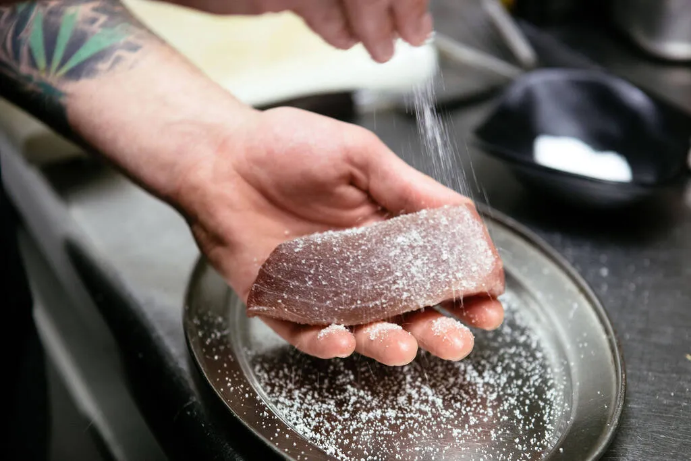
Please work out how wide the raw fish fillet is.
about 4.8 centimetres
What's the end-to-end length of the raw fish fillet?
about 13.0 centimetres
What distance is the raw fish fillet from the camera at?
about 48.7 centimetres
